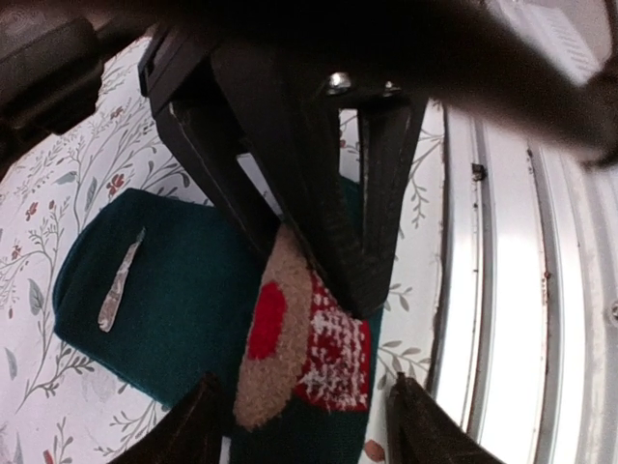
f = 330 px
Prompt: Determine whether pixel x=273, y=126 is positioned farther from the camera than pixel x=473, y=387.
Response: No

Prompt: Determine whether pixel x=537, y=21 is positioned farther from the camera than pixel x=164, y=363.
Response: Yes

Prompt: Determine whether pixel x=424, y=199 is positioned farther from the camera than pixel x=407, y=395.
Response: Yes

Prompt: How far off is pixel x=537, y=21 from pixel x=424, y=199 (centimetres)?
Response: 22.1

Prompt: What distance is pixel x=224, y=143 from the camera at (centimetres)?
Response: 9.4

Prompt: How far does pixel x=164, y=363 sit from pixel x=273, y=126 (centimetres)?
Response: 9.8

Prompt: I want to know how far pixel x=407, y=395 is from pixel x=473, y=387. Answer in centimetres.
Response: 3.5

